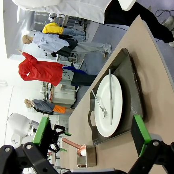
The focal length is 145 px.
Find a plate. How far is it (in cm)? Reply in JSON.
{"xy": [108, 107], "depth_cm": 60.2}
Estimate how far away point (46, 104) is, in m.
4.555
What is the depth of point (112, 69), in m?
0.609
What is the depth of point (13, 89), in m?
5.179
